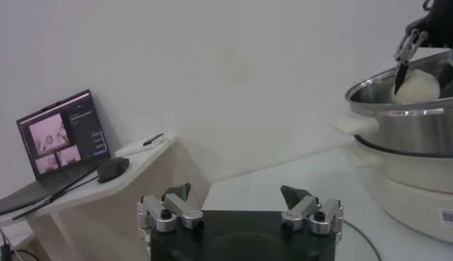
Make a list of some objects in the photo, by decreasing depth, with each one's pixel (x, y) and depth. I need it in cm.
black laptop: [64, 142]; 84.9 cm
black computer mouse: [110, 169]; 55.4 cm
silver steamer pot: [421, 129]; 28.7 cm

